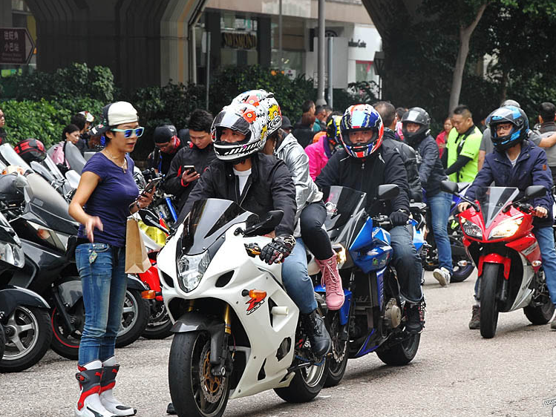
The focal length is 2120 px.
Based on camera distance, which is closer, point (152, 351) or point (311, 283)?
point (311, 283)

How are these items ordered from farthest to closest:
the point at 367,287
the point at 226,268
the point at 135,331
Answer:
the point at 135,331 → the point at 367,287 → the point at 226,268

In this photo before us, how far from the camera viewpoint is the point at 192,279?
36.7 feet

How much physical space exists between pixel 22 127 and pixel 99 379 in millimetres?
19622

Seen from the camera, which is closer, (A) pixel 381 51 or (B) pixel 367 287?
(B) pixel 367 287

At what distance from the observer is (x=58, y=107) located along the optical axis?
120ft

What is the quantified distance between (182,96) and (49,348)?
108 feet

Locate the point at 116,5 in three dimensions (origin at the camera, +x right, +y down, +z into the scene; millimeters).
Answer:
(-4081, -5120, 53471)

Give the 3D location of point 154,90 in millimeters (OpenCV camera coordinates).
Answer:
(-2798, -2689, 48143)

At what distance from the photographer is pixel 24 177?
16244 millimetres

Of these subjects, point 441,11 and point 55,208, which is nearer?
point 55,208

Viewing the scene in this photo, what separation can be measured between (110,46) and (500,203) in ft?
121

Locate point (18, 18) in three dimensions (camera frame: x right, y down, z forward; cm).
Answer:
(-733, -535, 5985)

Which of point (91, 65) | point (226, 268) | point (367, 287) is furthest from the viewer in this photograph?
point (91, 65)

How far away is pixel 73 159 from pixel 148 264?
6.34 m

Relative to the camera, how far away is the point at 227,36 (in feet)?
246

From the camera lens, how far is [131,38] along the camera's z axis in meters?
53.9

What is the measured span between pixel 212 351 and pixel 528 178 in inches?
293

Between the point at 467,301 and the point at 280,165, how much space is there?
9.89m

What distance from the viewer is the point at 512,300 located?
17719 mm

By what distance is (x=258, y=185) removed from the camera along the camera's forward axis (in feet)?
40.7

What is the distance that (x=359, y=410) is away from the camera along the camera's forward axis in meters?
12.7

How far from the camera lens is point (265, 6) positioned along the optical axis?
76768 mm
